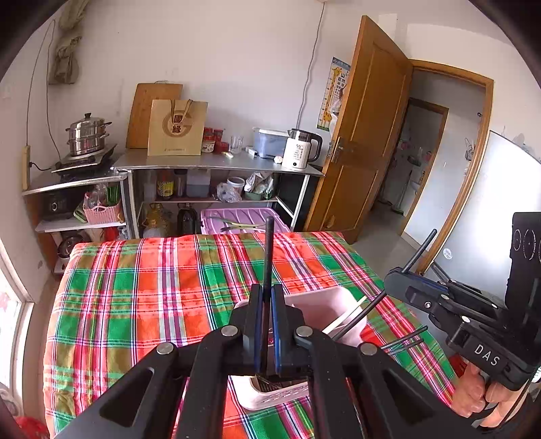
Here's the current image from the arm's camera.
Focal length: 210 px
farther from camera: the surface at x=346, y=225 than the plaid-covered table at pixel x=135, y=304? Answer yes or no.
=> Yes.
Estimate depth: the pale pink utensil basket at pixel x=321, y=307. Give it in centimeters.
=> 25.5 centimeters.
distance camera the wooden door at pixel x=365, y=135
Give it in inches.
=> 48.5 inches.
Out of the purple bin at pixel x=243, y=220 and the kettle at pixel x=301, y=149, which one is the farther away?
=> The purple bin.
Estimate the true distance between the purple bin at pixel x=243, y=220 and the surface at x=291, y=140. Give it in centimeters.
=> 58.1 centimeters.
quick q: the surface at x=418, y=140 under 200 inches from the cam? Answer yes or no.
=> Yes.
